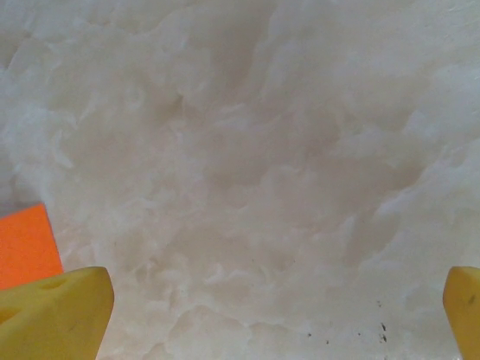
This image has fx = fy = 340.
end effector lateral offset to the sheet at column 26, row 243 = Left by 15cm.
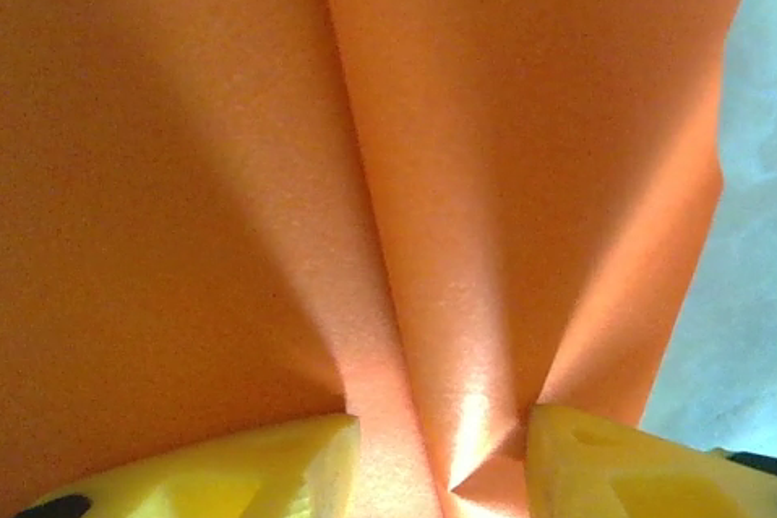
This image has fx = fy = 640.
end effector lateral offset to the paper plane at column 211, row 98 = Left by 2cm.
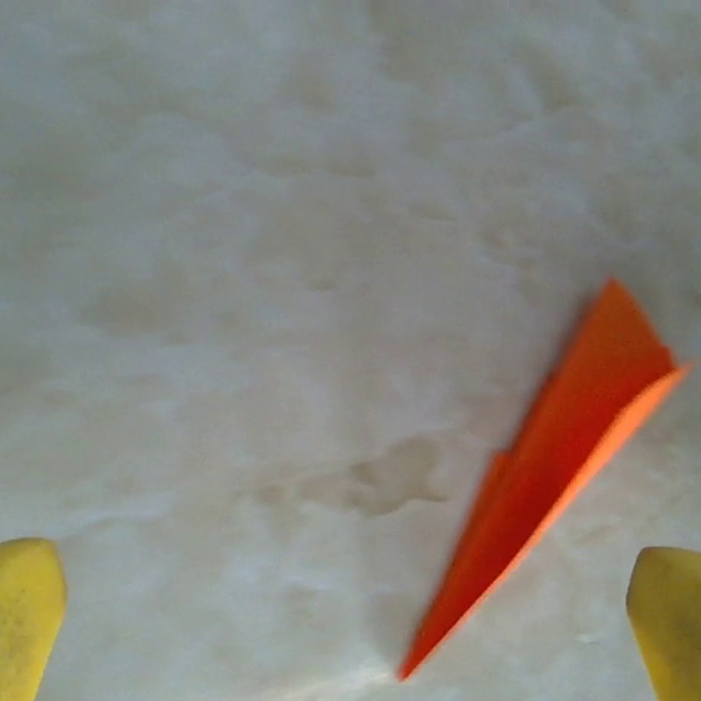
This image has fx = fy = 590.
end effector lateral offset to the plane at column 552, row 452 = Right by 9cm.
